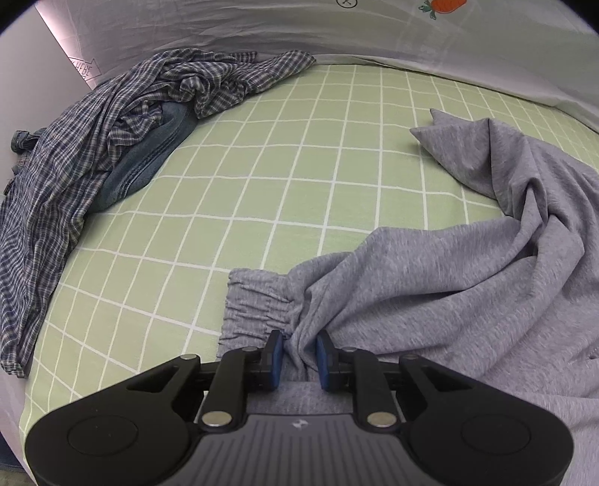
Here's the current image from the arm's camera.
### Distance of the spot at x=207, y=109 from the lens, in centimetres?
28.4

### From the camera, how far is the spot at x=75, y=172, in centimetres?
20.6

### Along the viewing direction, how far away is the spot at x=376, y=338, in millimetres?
138

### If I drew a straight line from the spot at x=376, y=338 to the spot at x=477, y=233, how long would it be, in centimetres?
9.3

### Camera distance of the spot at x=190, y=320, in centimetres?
18.4

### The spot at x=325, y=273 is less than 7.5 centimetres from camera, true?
No.

